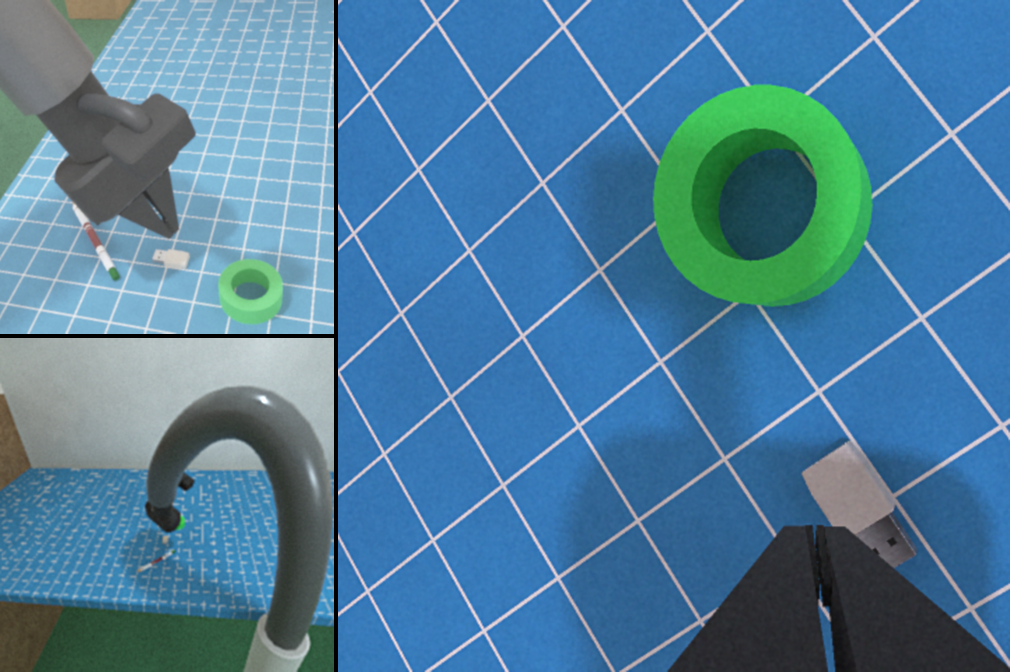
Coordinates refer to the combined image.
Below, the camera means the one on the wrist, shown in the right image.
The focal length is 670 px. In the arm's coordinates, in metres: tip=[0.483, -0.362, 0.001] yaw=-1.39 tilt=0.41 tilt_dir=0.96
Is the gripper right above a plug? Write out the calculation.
Plug: at (859, 503)
Going straight down, the gripper lands at: (838, 500)
Error right in the picture: about 0.005 m
Error up in the picture: about 0.000 m
Picture right, in the arm's axes = (cos(yaw), sin(yaw)) = (cos(-1.39), sin(-1.39)) = (0.180, -0.984)
Picture up, in the arm's axes = (-sin(yaw), cos(yaw)) = (0.984, 0.180)
Move = error right * picture right + error up * picture up = 0.005 * (0.180, -0.984) + 0.000 * (0.984, 0.180) = (0.001, -0.005) m
New position = tip + move = (0.483, -0.362) + (0.001, -0.005) = (0.484, -0.367) m
Length of the move = sqrt(0.001^2 + (-0.005)^2) = 0.005 m
Lined up (within 0.02 m)? 0.005 < 0.02, so yes
